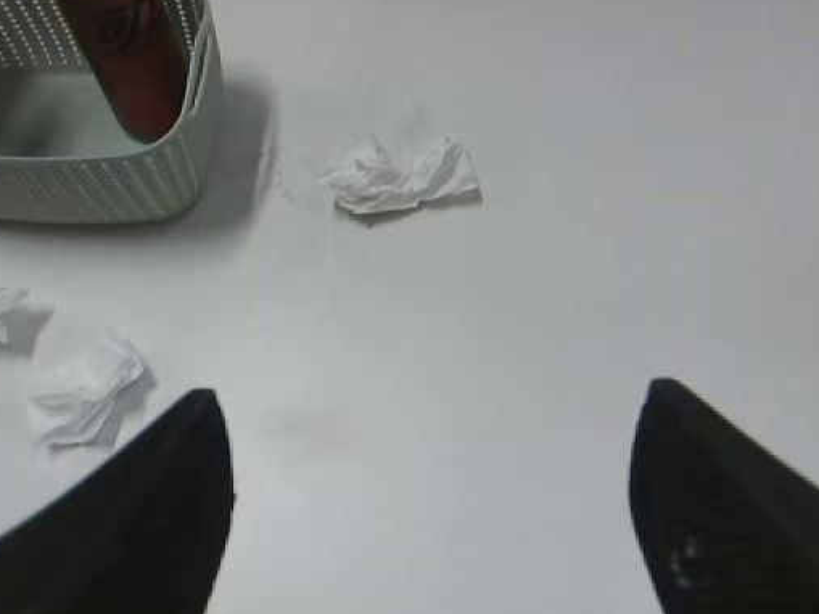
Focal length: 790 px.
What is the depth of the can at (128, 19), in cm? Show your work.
True size ≈ 5.3 cm
Edges: (79, 43), (162, 3)
Apparent size = √((162 - 79)² + (43 - 3)²) = 92 px
Distance = focal length · true size / apparent size = 790 · 5.3 / 92 = 45.5 cm
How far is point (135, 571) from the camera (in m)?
0.086
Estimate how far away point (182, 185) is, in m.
0.496
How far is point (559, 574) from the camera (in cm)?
43.1
